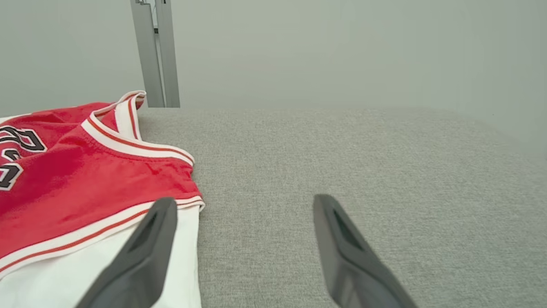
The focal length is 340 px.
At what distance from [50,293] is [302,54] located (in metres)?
0.669

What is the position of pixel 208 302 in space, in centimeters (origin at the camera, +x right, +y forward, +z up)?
(-4.0, 20.4, -9.2)

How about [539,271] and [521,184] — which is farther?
[521,184]

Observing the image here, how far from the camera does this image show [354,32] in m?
0.743

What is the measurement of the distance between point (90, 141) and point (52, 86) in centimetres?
56.5

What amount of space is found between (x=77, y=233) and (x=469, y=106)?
2.836 feet

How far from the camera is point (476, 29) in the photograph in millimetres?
759

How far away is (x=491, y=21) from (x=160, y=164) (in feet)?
2.479

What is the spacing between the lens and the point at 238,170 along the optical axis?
1.068ft

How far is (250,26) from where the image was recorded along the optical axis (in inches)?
28.28

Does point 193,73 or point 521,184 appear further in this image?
point 193,73

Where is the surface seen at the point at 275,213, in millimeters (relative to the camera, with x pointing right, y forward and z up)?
(2, 278, -49)

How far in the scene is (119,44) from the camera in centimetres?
71.0

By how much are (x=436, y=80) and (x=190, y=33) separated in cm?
54.4

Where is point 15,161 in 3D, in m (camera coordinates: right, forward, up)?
(-0.198, 0.241, -0.005)

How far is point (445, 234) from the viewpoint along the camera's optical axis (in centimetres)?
27.6

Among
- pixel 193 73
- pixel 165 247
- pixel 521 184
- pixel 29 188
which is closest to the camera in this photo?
pixel 165 247

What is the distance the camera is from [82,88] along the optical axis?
74.4 centimetres

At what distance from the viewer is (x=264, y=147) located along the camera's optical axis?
0.370 meters

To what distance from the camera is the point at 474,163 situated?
378 millimetres

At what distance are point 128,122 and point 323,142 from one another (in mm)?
212

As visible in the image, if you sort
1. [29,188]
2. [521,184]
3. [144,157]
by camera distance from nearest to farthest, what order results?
1. [29,188]
2. [144,157]
3. [521,184]

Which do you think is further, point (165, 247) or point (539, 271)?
point (539, 271)
